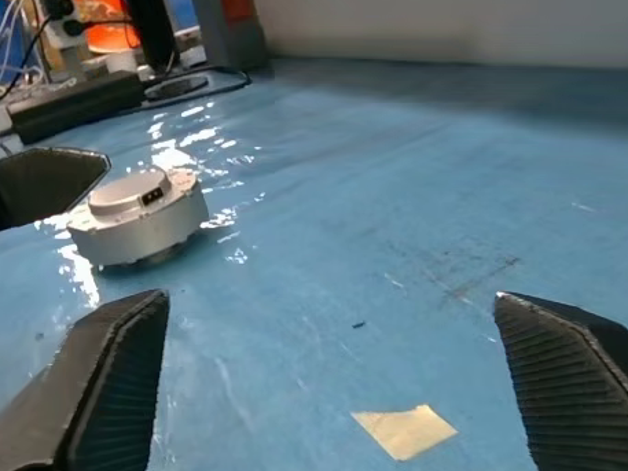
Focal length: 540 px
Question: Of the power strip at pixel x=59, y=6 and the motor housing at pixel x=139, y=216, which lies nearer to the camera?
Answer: motor housing

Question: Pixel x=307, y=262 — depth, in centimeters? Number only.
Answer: 31.6

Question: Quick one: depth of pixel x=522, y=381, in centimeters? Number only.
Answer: 9.6

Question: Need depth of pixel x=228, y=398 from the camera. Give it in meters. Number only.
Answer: 0.224

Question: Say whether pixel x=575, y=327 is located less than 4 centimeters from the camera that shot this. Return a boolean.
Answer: False

